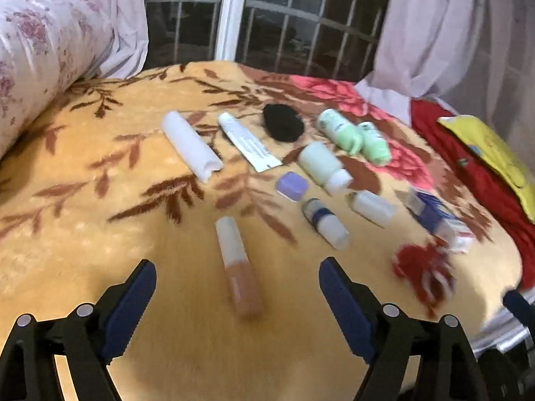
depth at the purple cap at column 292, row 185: 26 cm
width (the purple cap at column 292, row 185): 3 cm
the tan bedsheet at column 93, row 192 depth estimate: 21 cm
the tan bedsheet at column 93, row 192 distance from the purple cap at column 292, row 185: 21 cm
